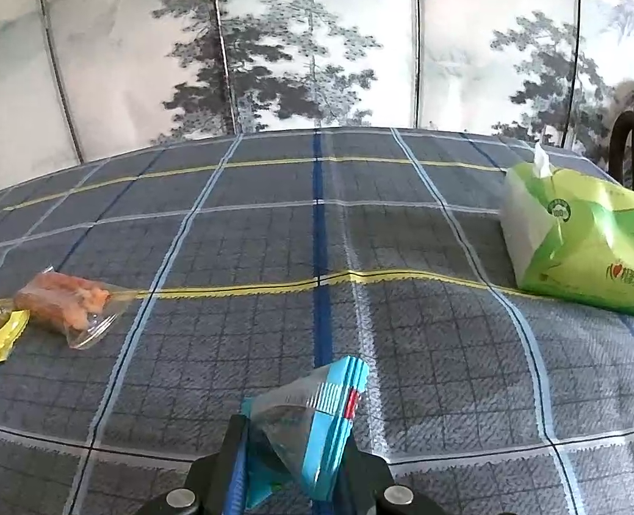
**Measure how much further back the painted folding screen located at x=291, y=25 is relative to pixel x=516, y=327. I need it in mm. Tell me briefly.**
631 millimeters farther.

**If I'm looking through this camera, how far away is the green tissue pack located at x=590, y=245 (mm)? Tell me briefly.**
Close to 181 millimeters.

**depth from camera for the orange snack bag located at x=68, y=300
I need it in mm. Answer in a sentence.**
It's about 189 millimeters away.

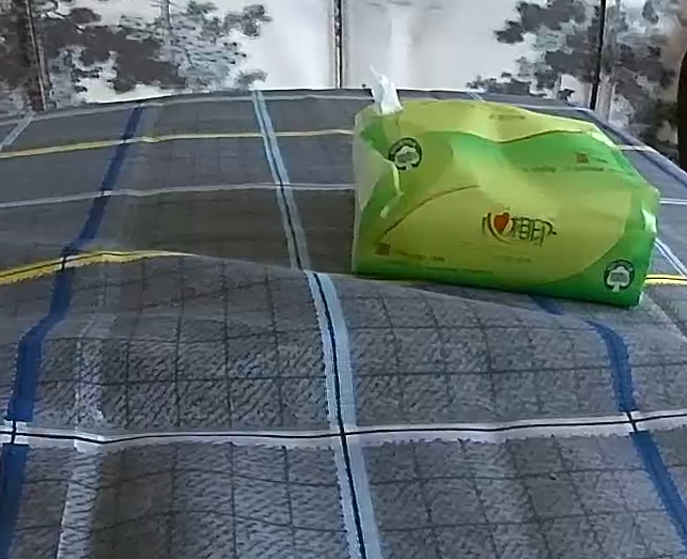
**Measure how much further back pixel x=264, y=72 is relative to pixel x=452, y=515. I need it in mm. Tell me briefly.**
894 millimeters farther.

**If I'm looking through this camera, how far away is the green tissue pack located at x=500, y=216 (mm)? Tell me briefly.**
Close to 268 millimeters.

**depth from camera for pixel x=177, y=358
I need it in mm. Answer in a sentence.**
It's about 225 millimeters away.

